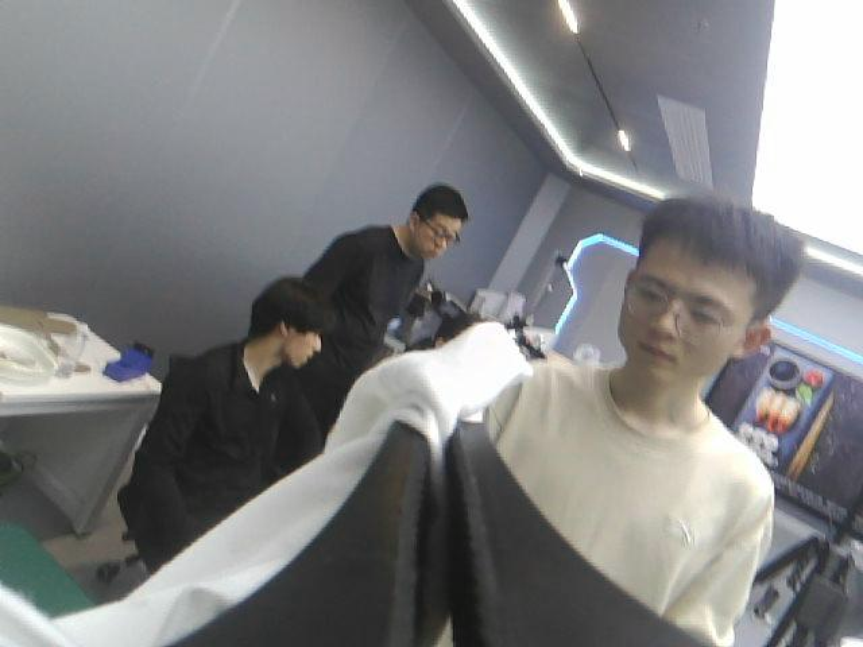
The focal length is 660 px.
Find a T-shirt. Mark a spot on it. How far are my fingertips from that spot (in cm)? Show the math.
Where the fingertips would meet: at (437, 467), depth ≈ 12.2 cm
T-shirt: at (370, 279), depth ≈ 224.7 cm
Forward = object depth − fingertip depth = 224.7 − 12.2 = 212.5 cm
Right of the fingertips ≈ -20.4 cm
Down from the fingertips ≈ -7.4 cm
Straight-line distance = √(forward² + right² + down²) = √(212.5² + (-20.4)² + (-7.4)²) = 213.6 cm
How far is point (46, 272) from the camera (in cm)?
235.7
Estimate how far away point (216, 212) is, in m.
2.864
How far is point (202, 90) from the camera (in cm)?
256.7
